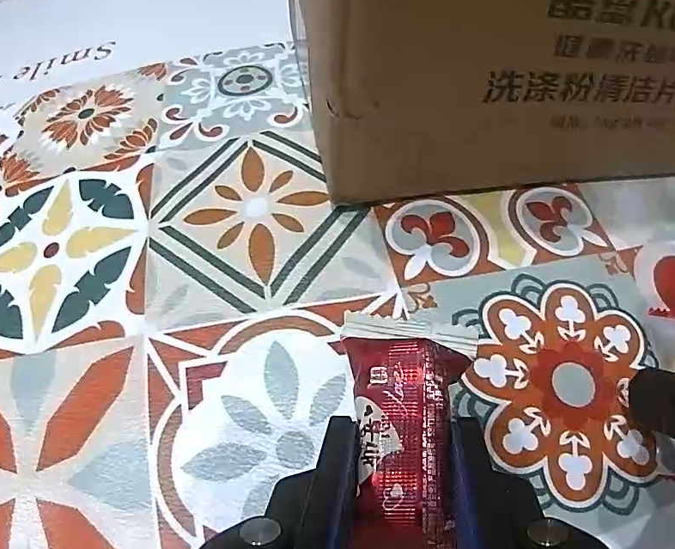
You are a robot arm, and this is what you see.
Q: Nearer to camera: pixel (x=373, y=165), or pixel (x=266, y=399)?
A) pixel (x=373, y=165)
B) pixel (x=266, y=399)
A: B
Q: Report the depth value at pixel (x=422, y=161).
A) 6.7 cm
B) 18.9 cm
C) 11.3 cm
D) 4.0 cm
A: B
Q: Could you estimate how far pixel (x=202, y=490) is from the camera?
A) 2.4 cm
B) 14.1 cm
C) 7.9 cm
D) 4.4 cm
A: B
